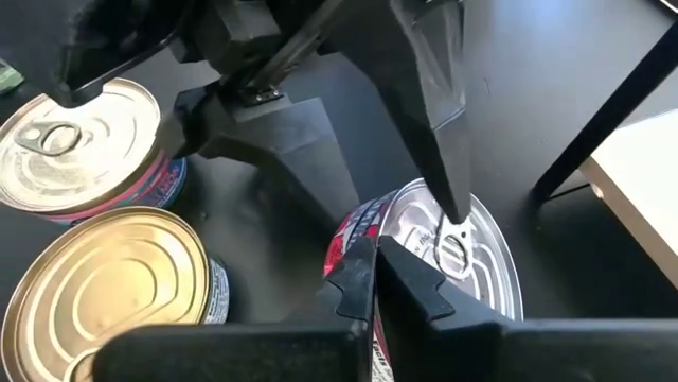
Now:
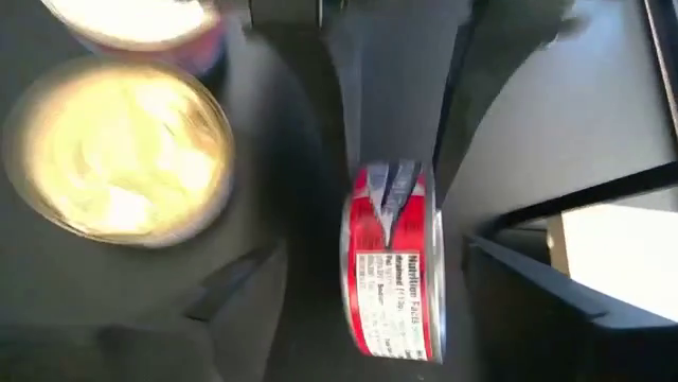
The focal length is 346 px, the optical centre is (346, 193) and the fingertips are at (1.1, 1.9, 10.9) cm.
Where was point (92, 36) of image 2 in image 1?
[59, 214]
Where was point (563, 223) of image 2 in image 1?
[596, 162]
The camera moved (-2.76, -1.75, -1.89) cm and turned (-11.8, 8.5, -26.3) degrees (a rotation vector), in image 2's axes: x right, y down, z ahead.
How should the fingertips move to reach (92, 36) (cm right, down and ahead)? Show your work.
In image 1: (59, 214)
Lens distortion: small
Without the rotation = (59, 214) rotated by (11.8, -8.5, 26.3) degrees = (-15, -29)
Shift in x = -15 - 92 = -107 px
Pixels from centre = -15 - 346 = -361 px
Depth = (focal length * move right - pixels from centre * move ahead) / shift = (346 * (-2.76) - (-361) * (-1.89)) / (-107) = (-954.96 - 682.29) / (-107) = -1637.25 / (-107) = 15.3 cm
Right of the camera ~ -11.4 cm
Down from the camera ~ -7.0 cm
From the fingertips = (right, down, depth) - fingertips = (-11.4, -7.0, 15.3) - (1.1, 1.9, 10.9) = (-12.5, -8.9, 4.4) cm
Would the fingertips close on that exact spot? no
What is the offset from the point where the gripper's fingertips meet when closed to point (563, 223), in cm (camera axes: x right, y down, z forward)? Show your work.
In image 1: (596, 162)
Lens distortion: small
Without the rotation = (596, 162) rotated by (11.8, -8.5, 26.3) degrees = (532, 192)
Shift in x = 532 - 563 = -31 px
Pixels from centre = 532 - 346 = 186 px
Depth = (focal length * move right - pixels from centre * move ahead) / shift = (346 * (-2.76) - 186 * (-1.89)) / (-31) = (-954.96 - (-351.54)) / (-31) = -603.42 / (-31) = 19.5 cm
Right of the camera = (x - centre x) * depth / focal length = (563 - 346) * 19.5 / 346 = 12.2 cm
Down from the camera = (y - centre y) * depth / focal length = (223 - 193) * 19.5 / 346 = 1.7 cm
From the fingertips = (right, down, depth) - fingertips = (12.2, 1.7, 19.5) - (1.1, 1.9, 10.9) = (11.1, -0.2, 8.6) cm
Would the fingertips close on that exact spot? no
